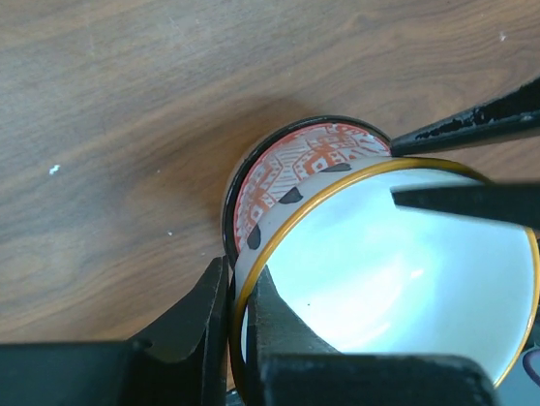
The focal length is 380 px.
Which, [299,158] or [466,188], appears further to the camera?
[299,158]

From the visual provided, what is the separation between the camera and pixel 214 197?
11.05 inches

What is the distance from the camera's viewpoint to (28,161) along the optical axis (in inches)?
9.44

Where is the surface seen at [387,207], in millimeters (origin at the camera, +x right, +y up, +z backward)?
(47, -2, -152)

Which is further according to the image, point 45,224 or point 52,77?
point 45,224

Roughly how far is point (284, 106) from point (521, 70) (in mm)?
219

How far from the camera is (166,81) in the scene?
0.25 metres

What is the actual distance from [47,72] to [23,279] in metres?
0.14

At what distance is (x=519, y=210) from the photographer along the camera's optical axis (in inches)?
3.36

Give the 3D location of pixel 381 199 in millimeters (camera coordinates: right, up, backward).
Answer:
(43, 1, -148)

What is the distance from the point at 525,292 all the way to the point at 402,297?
46 mm

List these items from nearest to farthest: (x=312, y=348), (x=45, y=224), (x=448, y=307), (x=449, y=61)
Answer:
1. (x=312, y=348)
2. (x=448, y=307)
3. (x=45, y=224)
4. (x=449, y=61)

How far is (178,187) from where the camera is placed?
271 mm

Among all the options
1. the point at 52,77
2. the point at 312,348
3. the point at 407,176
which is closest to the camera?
the point at 312,348

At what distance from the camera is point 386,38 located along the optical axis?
0.29 m

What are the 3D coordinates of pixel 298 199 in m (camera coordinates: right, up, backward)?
(0.008, 0.001, -0.113)

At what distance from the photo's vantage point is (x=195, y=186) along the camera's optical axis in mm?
275

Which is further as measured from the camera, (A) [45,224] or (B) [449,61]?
(B) [449,61]

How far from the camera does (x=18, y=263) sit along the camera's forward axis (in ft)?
0.83

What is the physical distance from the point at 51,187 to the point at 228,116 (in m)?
0.13

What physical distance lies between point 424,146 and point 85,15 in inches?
8.73

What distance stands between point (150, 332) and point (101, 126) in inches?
8.00

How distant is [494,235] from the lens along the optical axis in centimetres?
14.1
